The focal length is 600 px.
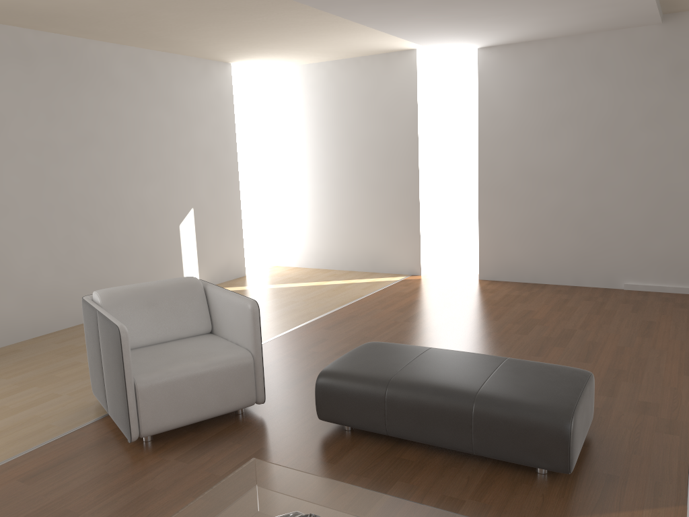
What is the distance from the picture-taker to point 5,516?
8.19 ft

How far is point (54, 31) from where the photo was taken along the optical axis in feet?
16.8

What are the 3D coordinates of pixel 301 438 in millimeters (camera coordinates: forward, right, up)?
(3084, -221, -930)

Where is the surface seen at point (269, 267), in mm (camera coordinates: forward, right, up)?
(8083, -1016, -123)

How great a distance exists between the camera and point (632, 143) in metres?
5.76

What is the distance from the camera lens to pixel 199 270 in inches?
270

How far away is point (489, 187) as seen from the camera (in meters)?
6.53

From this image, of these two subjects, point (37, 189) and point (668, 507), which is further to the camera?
point (37, 189)

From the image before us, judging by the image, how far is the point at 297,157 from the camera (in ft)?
25.4

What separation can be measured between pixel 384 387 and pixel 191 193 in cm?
444

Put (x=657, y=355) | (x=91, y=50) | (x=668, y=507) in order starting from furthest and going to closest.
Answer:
1. (x=91, y=50)
2. (x=657, y=355)
3. (x=668, y=507)

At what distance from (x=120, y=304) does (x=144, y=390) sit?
71 cm

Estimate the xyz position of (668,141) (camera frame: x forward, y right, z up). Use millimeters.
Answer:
(5602, 3042, 1102)

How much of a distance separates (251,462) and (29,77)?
425 cm

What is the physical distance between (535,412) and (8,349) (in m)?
4.22

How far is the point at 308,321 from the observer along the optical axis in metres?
5.31

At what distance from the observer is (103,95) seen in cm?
564

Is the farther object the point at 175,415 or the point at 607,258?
the point at 607,258

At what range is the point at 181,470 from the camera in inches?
111

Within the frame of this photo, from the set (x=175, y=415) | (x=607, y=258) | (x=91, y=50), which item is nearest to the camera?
(x=175, y=415)

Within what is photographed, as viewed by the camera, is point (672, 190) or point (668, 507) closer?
point (668, 507)

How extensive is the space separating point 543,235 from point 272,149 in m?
3.65

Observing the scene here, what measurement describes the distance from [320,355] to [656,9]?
12.8 ft
